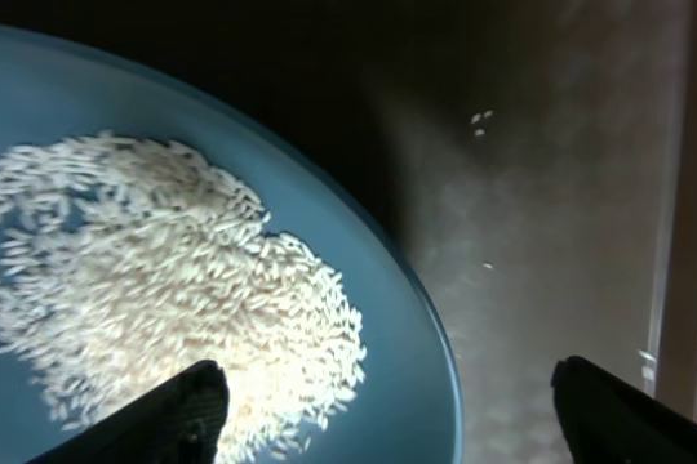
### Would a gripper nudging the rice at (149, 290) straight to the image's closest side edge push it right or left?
left

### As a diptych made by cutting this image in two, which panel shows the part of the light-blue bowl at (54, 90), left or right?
left

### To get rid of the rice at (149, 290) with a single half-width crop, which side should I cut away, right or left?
left

